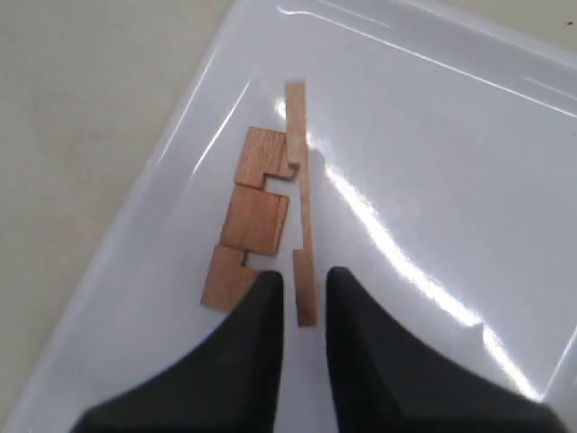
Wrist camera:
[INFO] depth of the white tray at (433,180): 18 cm
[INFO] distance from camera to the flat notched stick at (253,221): 18 cm
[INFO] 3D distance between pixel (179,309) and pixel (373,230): 9 cm
